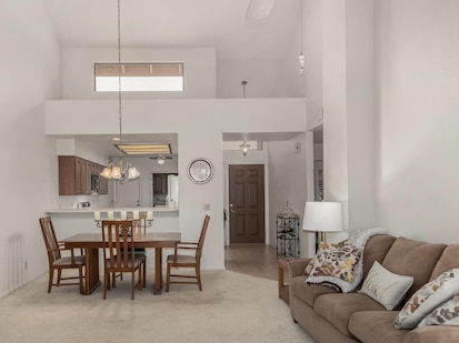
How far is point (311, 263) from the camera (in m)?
3.71
